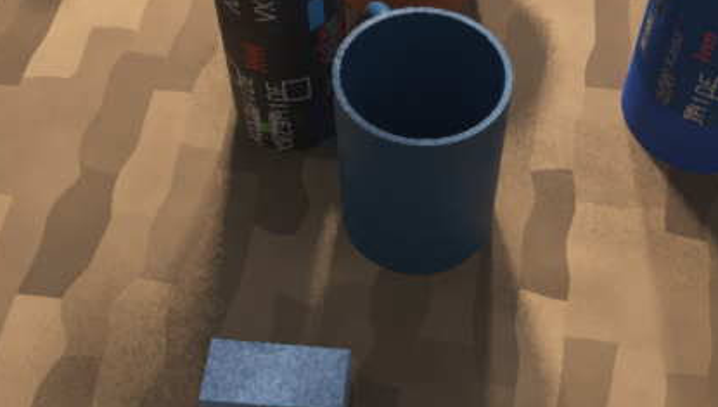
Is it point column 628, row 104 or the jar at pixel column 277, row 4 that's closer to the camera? The jar at pixel column 277, row 4
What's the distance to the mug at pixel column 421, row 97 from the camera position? Around 51.8 centimeters
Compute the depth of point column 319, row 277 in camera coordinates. Around 51.6 centimeters
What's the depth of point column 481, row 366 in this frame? Around 48.7 centimeters
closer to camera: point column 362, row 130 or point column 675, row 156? Point column 362, row 130
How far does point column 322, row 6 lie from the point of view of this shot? Around 47.5 centimeters
